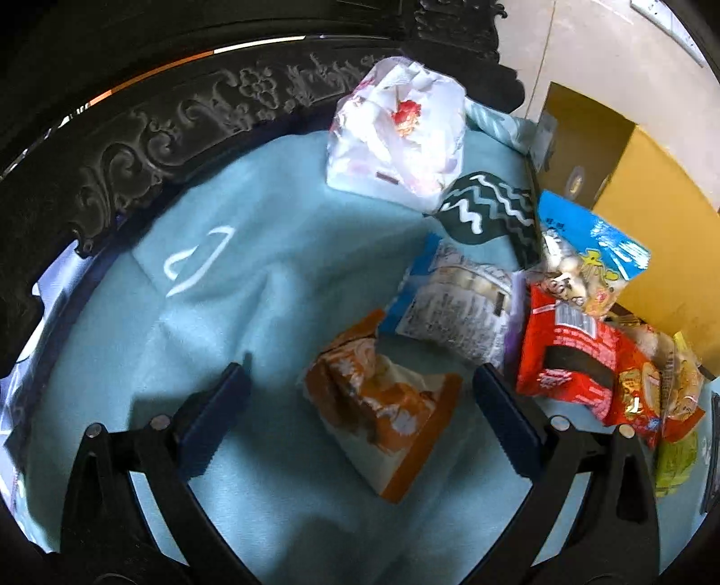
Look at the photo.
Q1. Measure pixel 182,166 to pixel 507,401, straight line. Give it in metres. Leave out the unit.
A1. 0.179

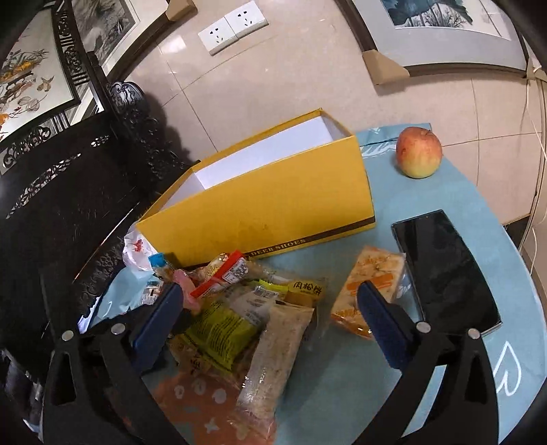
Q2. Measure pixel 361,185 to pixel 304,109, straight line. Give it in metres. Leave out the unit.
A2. 0.358

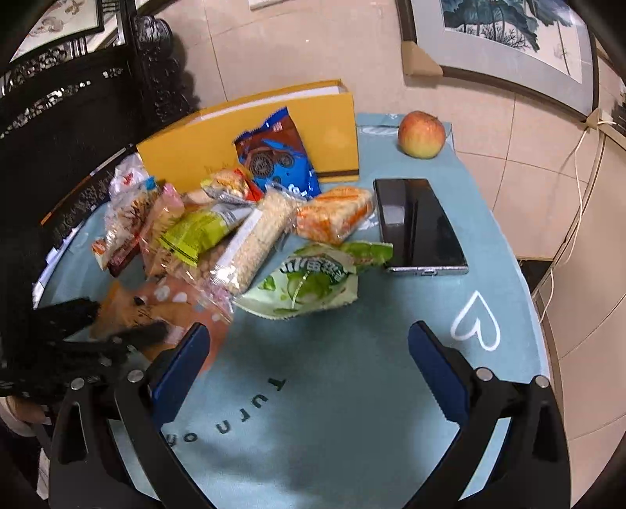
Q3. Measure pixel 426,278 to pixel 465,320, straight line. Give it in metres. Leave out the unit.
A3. 0.048

